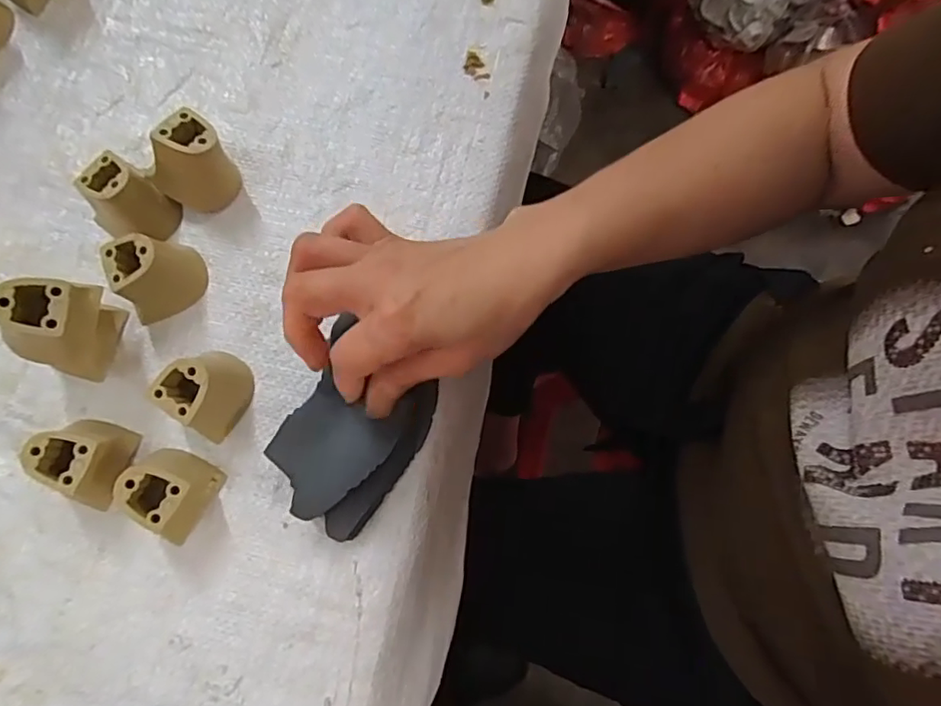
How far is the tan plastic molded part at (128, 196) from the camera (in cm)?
33.4
